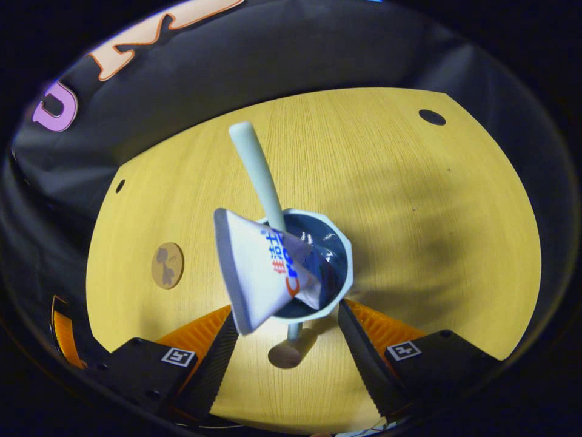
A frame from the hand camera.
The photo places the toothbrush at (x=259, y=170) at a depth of 8.4 centimeters.
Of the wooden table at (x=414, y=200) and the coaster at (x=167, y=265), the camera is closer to the wooden table.
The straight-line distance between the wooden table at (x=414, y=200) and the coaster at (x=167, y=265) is 36.6 centimeters.
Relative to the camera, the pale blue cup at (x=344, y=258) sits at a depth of 10.9 centimeters.
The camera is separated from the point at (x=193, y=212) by 28.9 centimeters.
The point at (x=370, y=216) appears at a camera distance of 20.9 centimeters.
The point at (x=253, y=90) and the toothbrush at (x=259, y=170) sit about 39.8 centimeters from each other.
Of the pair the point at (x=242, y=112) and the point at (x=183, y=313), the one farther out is the point at (x=242, y=112).
